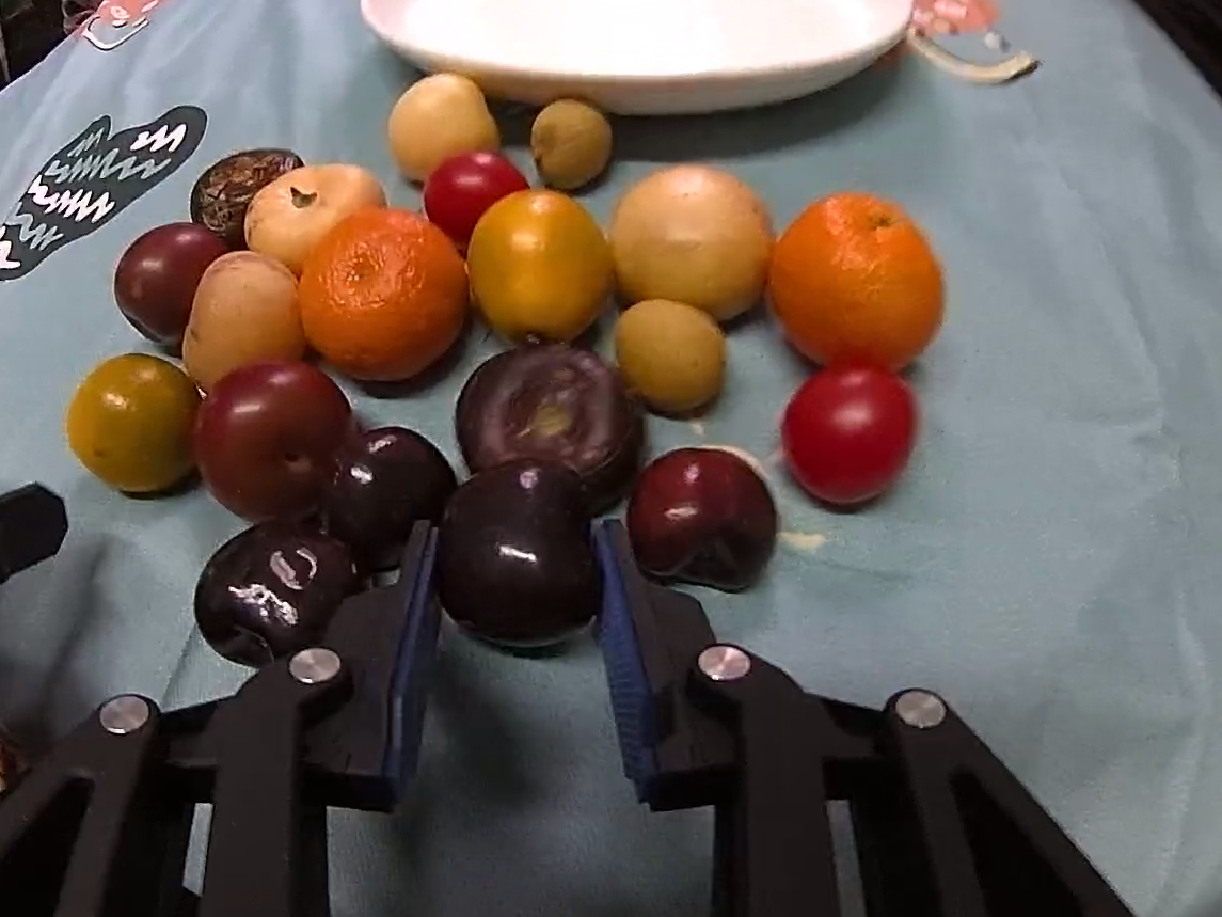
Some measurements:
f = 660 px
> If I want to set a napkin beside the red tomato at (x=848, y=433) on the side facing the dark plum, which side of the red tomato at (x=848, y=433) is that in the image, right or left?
left
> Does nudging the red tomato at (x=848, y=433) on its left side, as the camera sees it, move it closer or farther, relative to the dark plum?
farther
